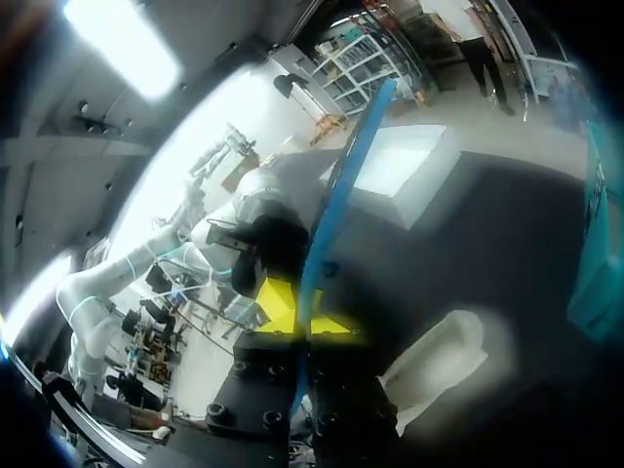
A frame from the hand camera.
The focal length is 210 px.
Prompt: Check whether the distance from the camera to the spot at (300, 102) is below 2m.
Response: no

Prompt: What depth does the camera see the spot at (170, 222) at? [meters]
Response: about 1.547m

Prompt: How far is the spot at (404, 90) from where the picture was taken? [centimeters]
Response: about 239.9cm

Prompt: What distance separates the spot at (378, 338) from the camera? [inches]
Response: about 12.6in

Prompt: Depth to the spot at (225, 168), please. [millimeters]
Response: about 3914mm

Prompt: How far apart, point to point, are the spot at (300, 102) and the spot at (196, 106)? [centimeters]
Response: about 236.3cm

